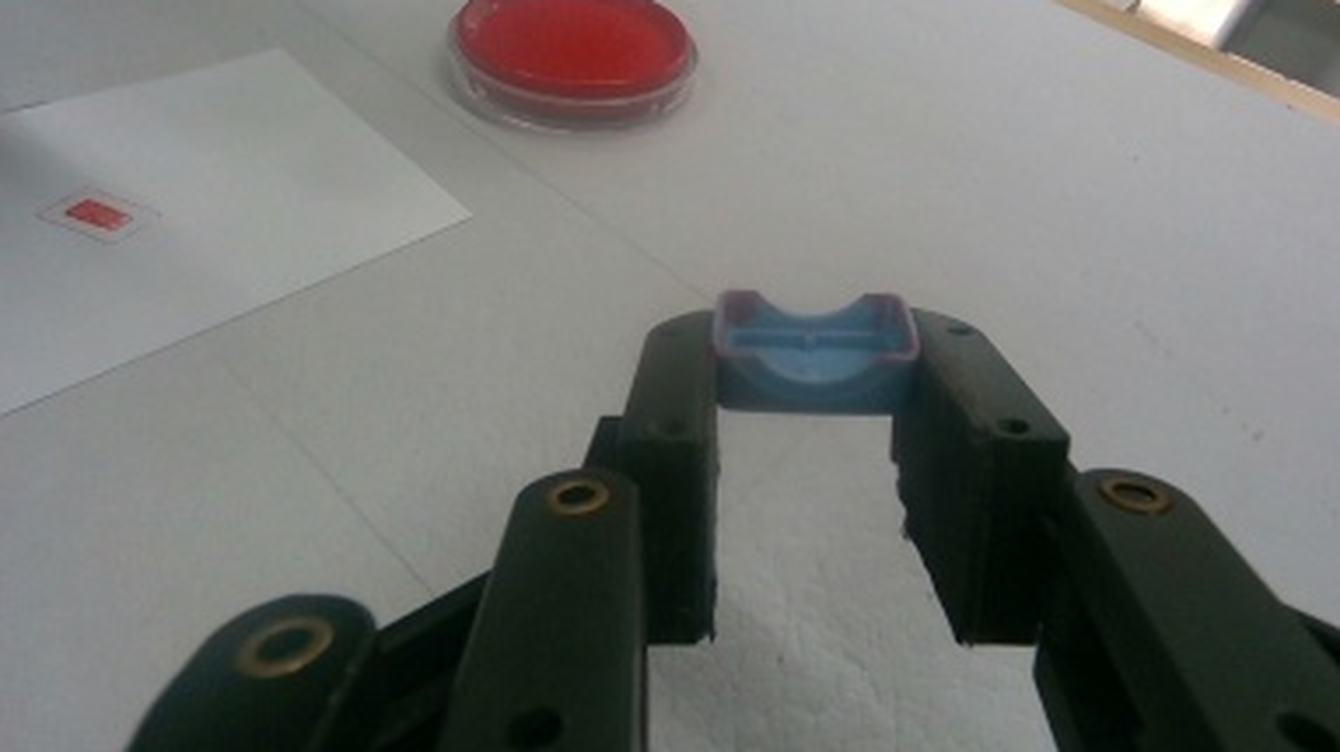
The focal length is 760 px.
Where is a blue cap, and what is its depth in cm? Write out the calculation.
Pixel: (809, 351)
Opposite edges: (714, 351), (917, 356)
Size in pixels = sqrt((917 - 714)^2 + (356 - 351)^2) = 203 px
Real size ≈ 2.2 cm
Distance = focal length * real size / size in pixels = 760 * 2.2 / 203 = 8.2 cm
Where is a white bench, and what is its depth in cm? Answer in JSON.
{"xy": [1121, 211], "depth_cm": 25.4}
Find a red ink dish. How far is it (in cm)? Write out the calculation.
Pixel: (572, 40)
Opposite edges: (453, 52), (694, 52)
Size in pixels = 694 - 453 = 241 px
Real size ≈ 7.5 cm
Distance = focal length * real size / size in pixels = 760 * 7.5 / 241 = 23.7 cm
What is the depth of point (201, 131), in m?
0.20
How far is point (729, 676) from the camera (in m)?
0.13
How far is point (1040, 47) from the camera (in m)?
0.34
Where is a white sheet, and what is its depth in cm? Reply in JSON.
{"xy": [194, 204], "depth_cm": 18.5}
